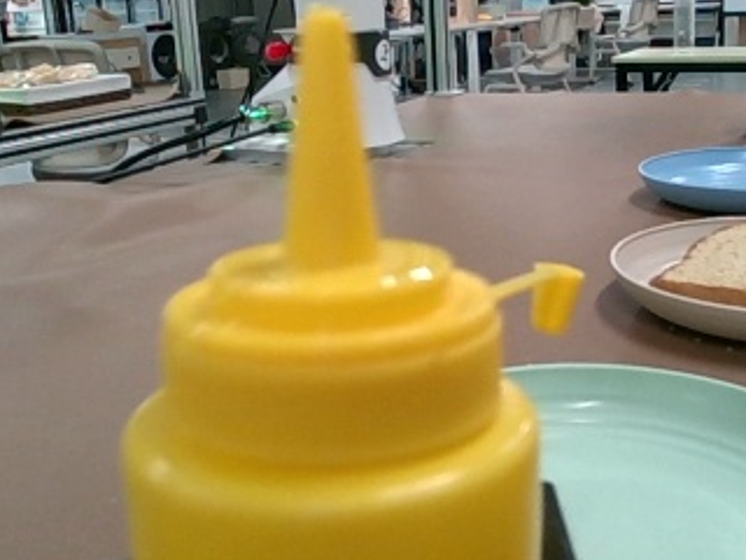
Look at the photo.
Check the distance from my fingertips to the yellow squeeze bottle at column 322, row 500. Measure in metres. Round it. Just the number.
0.08
